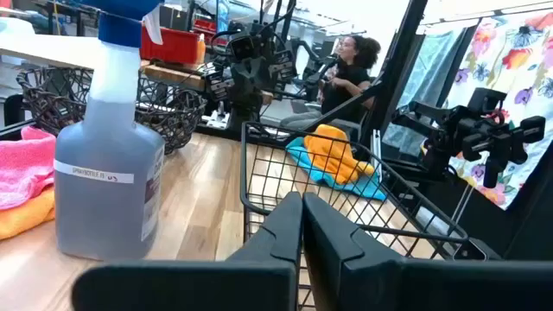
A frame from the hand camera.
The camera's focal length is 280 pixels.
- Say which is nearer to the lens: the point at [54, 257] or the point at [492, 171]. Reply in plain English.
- Between the point at [54, 257] and the point at [492, 171], the one closer to the camera is the point at [54, 257].
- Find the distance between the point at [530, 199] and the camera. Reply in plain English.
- The z-distance from the camera to the point at [530, 199] is 1860 mm.
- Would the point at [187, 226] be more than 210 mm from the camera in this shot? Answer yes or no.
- yes
